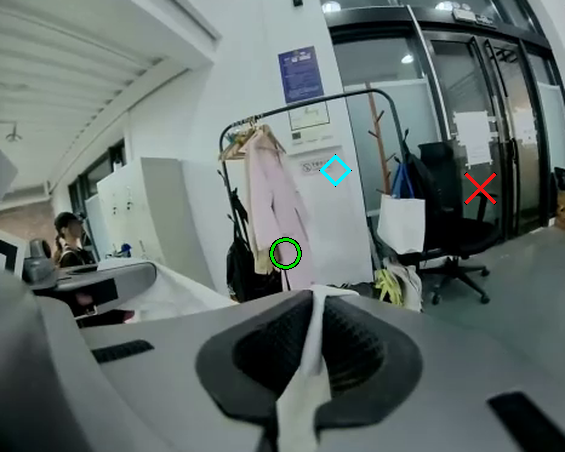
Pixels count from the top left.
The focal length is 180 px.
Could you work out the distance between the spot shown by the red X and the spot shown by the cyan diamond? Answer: Looks like 66.2 inches.
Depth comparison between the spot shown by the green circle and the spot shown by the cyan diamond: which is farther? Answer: The spot shown by the cyan diamond, I'd say.
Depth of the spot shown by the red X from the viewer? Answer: Around 48.9 inches.
